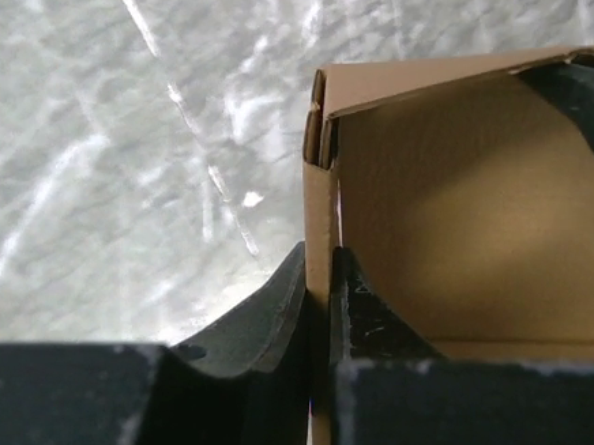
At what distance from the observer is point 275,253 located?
0.206m

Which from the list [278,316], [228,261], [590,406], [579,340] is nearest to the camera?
[590,406]

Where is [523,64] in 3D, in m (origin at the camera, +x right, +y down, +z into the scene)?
(0.049, -0.034, 0.110)

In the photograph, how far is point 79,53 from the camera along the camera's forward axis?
9.18 inches

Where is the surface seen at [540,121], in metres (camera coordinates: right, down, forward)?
(0.069, -0.029, 0.145)

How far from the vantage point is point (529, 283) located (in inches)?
6.70

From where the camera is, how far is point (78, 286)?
0.217 metres

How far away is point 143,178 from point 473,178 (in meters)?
0.130

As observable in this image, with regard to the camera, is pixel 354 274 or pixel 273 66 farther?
pixel 273 66

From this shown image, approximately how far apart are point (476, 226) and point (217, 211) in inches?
3.92

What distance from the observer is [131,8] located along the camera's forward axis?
232mm

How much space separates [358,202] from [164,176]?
3.59 inches

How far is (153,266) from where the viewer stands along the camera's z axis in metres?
0.213

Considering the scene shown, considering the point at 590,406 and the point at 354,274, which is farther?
the point at 354,274

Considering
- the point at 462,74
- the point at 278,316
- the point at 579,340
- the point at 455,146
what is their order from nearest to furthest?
the point at 278,316 < the point at 462,74 < the point at 455,146 < the point at 579,340

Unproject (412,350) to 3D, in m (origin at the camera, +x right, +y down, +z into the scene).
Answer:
(0.017, 0.019, 0.078)

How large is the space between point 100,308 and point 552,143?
17.3 cm

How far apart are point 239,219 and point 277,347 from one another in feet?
0.437

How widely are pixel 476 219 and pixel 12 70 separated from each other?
8.02 inches

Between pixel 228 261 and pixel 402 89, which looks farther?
pixel 228 261

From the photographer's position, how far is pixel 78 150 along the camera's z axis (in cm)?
22.6

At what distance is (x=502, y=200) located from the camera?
6.26 inches

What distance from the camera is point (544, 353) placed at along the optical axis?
0.178 m
